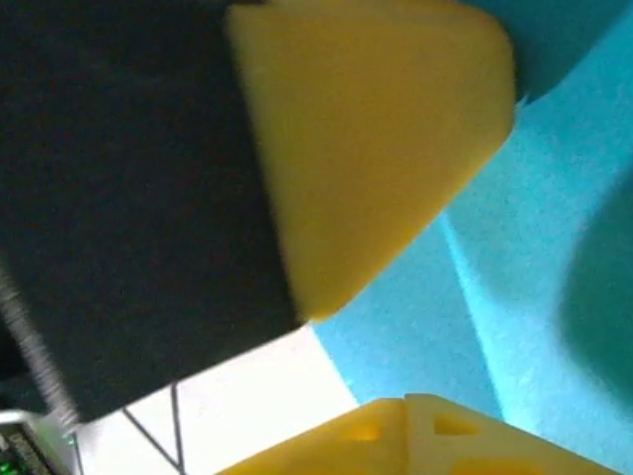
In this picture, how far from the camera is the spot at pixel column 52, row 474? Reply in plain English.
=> 38.0 cm or so.
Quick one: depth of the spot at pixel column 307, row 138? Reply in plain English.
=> Close to 6.2 cm.
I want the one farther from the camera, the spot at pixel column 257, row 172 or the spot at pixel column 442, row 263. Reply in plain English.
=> The spot at pixel column 442, row 263, I'd say.
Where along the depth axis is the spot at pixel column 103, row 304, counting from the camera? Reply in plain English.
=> It's about 6.9 cm away.
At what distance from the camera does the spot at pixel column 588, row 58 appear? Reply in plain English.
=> Approximately 7.5 cm.
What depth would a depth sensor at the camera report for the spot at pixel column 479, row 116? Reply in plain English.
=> Approximately 7.7 cm.
